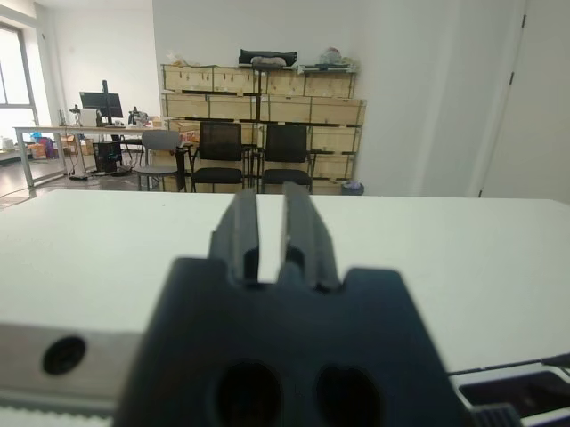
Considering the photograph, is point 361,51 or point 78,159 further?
point 78,159

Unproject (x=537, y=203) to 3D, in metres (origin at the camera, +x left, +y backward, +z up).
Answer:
(-0.780, -0.747, 0.034)

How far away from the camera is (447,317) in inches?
10.92

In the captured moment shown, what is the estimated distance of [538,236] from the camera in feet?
1.662

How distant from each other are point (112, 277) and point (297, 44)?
2.666m

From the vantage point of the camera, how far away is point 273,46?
2389 mm

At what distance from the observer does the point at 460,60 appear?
1.817 meters

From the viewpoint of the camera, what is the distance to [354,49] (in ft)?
7.703

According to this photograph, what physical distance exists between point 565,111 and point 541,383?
73.77 inches

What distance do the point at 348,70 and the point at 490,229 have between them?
86.78 inches

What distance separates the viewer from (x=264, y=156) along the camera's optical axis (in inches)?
92.57

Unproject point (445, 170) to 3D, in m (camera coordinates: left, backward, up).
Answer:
(-1.348, -2.006, 0.341)

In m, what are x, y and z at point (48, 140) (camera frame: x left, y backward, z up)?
(2.764, -3.255, 0.926)

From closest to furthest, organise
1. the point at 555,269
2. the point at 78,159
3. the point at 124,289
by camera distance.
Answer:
the point at 124,289, the point at 555,269, the point at 78,159

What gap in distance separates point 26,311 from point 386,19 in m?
2.698

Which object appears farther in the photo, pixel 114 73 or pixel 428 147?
pixel 114 73

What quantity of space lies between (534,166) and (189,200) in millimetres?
1923

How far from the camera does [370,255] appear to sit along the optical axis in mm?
399

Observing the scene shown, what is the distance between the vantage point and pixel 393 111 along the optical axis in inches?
84.50

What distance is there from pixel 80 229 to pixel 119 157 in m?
3.138

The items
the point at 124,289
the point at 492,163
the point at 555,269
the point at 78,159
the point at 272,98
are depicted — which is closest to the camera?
the point at 124,289

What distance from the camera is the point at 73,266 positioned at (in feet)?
1.121

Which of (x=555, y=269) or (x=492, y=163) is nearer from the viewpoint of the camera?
(x=555, y=269)
